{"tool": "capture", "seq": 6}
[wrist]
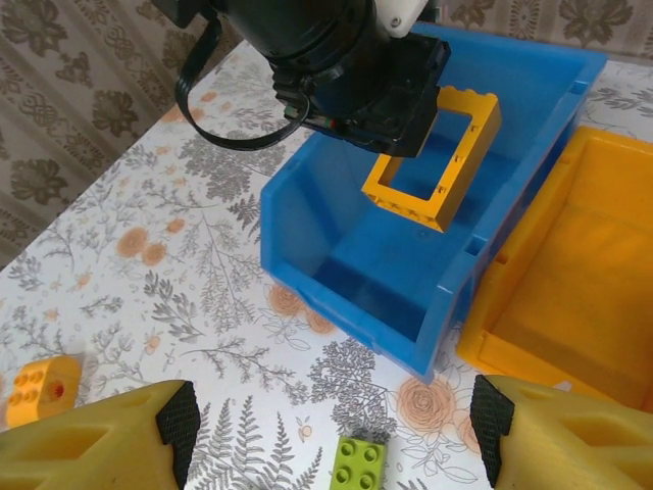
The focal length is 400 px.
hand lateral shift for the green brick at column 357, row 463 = 0.018 meters right
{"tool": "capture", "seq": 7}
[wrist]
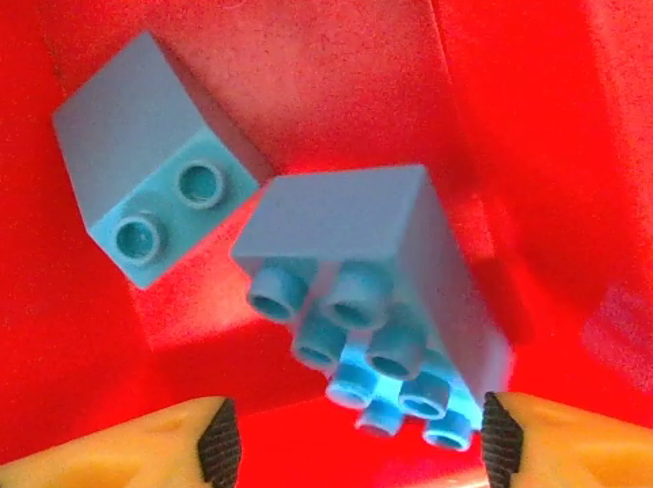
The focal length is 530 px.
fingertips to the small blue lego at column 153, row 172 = 0.039 meters left, 0.037 meters up, 0.025 meters forward
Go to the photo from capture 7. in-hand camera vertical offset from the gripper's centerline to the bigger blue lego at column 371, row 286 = 0.025 meters up
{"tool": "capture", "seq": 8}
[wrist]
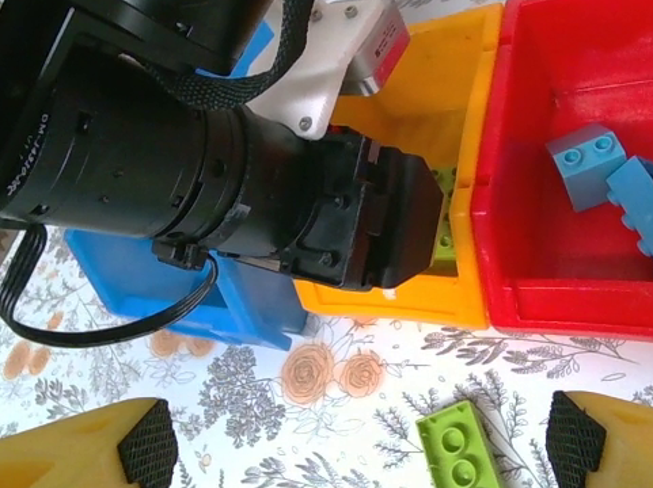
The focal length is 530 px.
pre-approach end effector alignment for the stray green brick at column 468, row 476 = 0.055 meters right, 0.152 meters down
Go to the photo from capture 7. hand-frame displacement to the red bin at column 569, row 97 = 0.030 meters right, 0.055 meters up, 0.007 meters forward
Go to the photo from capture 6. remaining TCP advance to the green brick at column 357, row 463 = 0.106 meters
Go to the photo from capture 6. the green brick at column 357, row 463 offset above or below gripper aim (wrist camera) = 0.170 meters down
